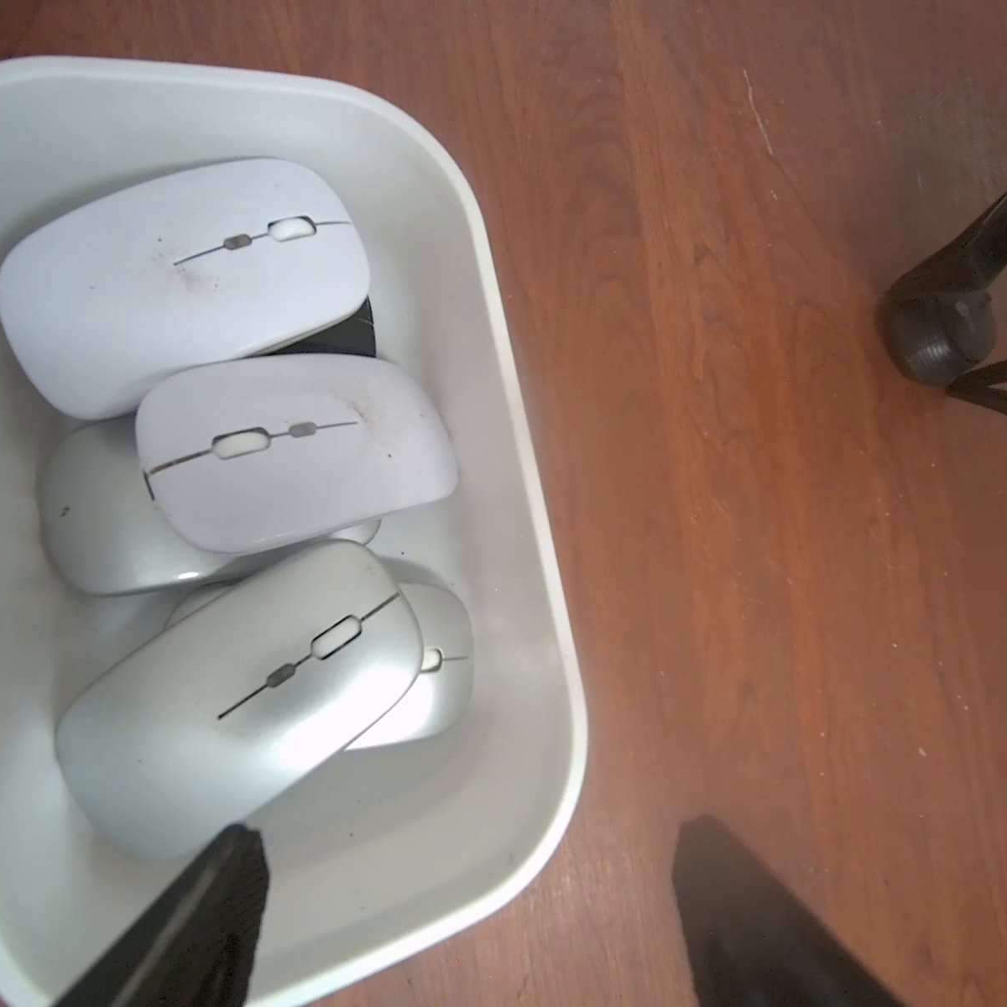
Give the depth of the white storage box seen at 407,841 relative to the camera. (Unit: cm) 19.8 centimeters
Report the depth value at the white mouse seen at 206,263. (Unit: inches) 6.8 inches
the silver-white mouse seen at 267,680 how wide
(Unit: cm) 5.7 centimeters
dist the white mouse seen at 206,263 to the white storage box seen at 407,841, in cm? 19.0 centimeters
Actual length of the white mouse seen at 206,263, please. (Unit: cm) 10.9 centimeters
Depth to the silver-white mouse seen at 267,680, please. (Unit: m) 0.169 meters
